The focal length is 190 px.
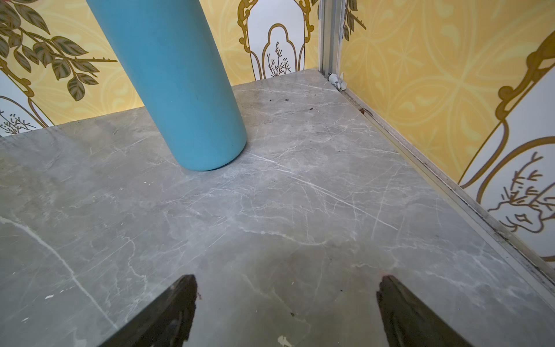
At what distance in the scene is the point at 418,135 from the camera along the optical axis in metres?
0.305

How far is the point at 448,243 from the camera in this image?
6.77 inches

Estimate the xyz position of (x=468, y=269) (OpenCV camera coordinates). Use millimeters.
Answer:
(151, 71, 157)

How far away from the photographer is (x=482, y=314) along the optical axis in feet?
0.451

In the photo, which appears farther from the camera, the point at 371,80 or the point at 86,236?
the point at 371,80

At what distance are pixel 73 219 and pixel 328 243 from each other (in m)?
0.290

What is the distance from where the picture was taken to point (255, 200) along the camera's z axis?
22.2 centimetres

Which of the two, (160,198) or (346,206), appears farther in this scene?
(160,198)

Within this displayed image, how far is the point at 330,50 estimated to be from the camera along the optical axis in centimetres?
45.6

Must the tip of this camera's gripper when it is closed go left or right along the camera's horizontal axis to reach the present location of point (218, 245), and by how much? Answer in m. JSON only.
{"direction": "left", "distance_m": 0.061}

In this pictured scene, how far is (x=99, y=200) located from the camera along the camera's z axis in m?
0.243

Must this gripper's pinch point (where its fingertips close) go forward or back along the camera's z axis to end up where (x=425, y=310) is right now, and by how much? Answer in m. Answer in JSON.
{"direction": "back", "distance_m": 0.026}

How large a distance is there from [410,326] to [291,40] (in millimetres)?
490

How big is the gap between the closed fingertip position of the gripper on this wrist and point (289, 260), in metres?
0.082

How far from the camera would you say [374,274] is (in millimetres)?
161

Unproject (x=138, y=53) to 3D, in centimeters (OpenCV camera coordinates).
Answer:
(-12.1, -9.6, 16.6)

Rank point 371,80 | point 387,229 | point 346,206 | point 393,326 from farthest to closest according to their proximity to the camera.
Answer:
point 371,80 → point 346,206 → point 387,229 → point 393,326

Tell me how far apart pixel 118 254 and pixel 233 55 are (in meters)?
0.389

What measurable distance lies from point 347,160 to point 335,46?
1.075 ft

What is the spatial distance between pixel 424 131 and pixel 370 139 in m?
0.094

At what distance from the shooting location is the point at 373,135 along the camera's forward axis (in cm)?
28.0

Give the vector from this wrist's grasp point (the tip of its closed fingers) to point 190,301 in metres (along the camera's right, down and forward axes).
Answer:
(-0.044, 0.007, -0.001)

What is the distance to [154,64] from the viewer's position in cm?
17.3

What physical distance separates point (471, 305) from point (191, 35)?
0.303 meters

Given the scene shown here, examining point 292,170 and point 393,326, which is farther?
point 292,170

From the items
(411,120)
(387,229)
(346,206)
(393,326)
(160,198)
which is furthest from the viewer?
(411,120)

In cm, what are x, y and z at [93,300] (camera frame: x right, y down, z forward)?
(-16.2, 10.1, 16.8)
